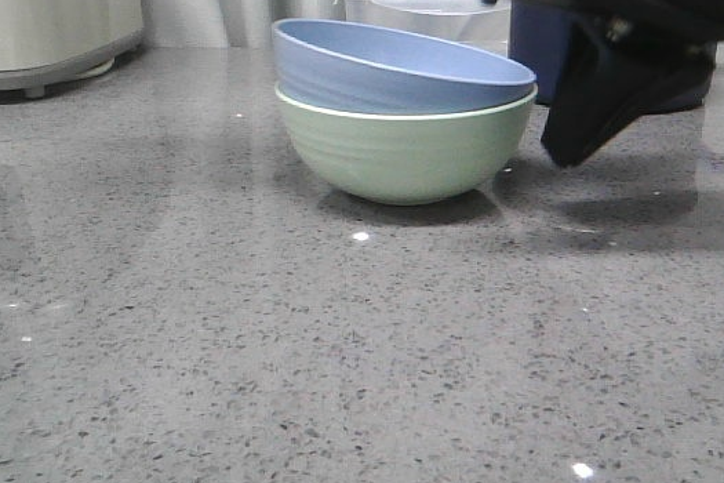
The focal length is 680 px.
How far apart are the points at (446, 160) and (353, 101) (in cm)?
4.9
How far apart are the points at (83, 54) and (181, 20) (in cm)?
19.4
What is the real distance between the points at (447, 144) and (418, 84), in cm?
3.0
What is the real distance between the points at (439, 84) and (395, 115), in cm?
2.3
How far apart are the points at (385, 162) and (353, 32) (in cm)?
12.6
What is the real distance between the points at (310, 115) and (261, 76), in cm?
49.8
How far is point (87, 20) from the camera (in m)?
0.57
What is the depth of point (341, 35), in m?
0.39
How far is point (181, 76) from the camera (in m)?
0.76
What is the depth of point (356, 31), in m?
0.39
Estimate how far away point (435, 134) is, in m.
0.29
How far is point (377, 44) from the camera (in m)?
0.40
